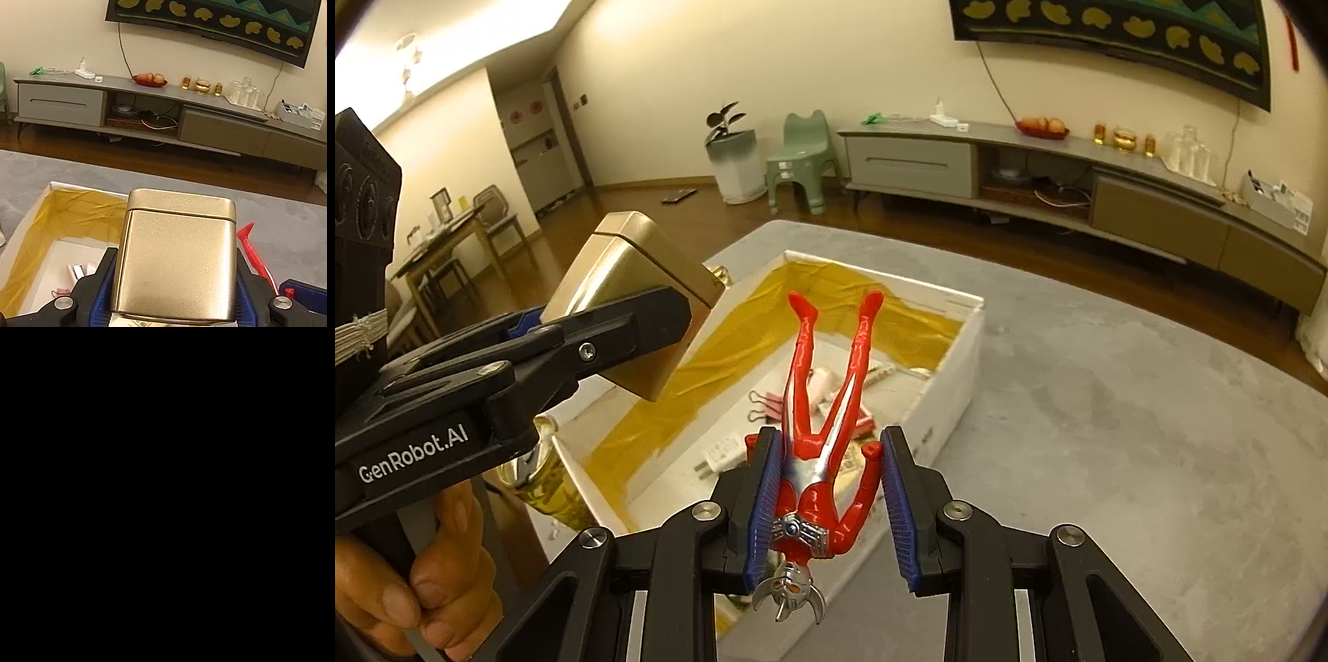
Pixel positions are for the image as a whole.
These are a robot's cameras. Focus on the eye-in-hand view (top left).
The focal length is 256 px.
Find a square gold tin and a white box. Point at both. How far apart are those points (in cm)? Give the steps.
Square gold tin: pixel (175, 257), depth ~ 9.0 cm
White box: pixel (6, 262), depth ~ 22.7 cm
Offset across the image ~ 19.1 cm
Depth offset = 22.7 - 9.0 = 13.7 cm
Total distance = sqrt(offset across the image**2 + depth offset**2) = sqrt(19.1**2 + 13.7**2) = 23.5 cm
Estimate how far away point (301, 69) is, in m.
1.642
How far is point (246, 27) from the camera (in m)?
1.409
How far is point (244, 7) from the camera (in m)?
1.323
